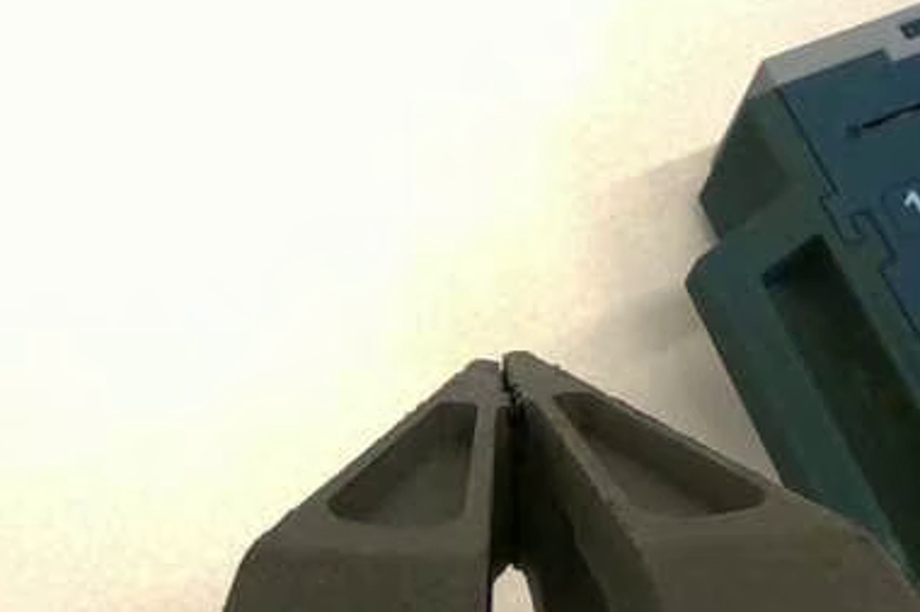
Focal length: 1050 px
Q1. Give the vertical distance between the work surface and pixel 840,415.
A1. Its height is 0.049 m.

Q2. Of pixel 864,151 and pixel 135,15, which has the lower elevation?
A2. It's pixel 135,15.

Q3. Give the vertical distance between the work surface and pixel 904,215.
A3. Its height is 0.057 m.

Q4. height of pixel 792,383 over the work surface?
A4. It's 0.057 m up.

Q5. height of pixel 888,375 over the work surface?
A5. Its height is 0.054 m.

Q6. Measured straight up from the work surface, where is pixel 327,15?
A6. It's 0.000 m up.

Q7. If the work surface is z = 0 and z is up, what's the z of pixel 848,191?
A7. It's 0.057 m up.

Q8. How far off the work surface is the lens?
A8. The camera is at 0.338 m.

